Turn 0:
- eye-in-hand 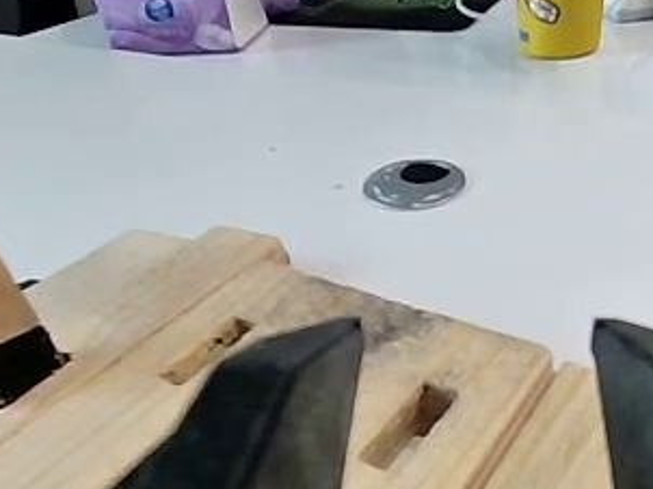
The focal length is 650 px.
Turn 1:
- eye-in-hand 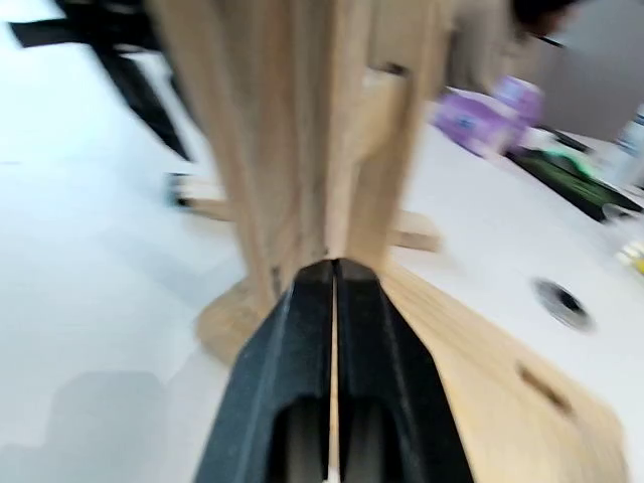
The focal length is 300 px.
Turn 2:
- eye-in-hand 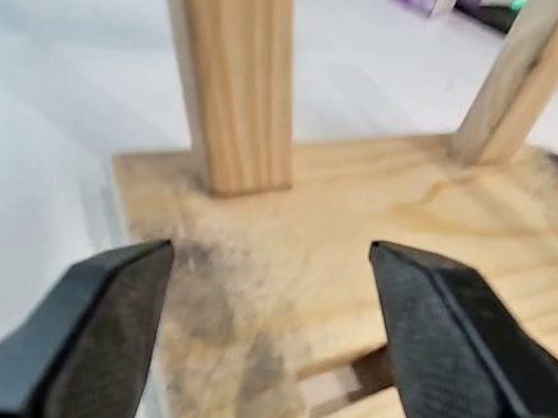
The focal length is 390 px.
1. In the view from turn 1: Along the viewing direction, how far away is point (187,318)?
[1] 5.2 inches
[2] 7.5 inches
2
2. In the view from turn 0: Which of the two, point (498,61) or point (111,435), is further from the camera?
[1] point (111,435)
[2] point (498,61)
2
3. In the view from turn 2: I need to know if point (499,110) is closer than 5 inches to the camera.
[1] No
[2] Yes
1
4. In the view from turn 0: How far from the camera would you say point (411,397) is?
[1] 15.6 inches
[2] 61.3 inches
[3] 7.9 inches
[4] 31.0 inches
3
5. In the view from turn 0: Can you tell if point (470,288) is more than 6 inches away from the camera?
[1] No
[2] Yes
2
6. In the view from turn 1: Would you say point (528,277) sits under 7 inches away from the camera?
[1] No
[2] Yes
1
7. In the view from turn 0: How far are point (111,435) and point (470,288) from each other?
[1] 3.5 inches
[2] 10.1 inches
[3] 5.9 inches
3
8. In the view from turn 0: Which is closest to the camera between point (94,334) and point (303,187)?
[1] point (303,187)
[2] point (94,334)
2
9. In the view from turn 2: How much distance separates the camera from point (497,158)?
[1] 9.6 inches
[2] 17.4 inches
1
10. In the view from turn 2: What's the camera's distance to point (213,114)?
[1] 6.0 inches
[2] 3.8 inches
1
